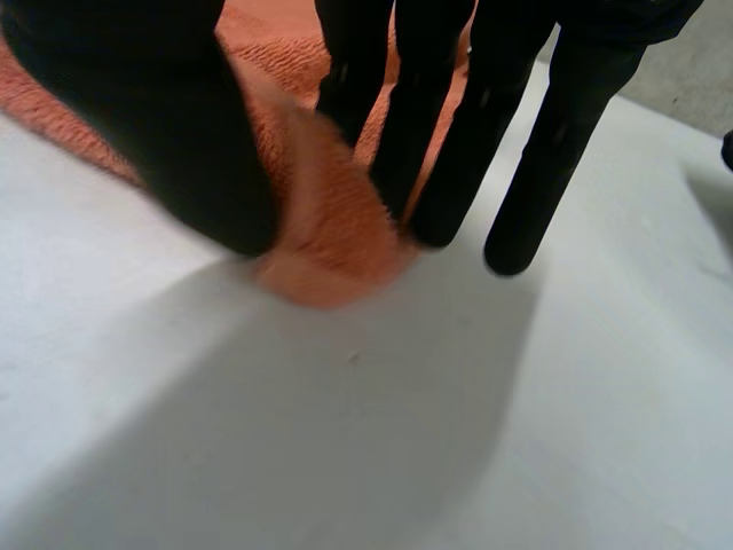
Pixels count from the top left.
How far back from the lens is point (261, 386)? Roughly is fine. 11 cm.
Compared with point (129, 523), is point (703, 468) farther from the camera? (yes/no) Yes.
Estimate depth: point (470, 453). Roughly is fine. 11 cm.
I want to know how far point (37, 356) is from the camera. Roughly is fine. 10 cm.
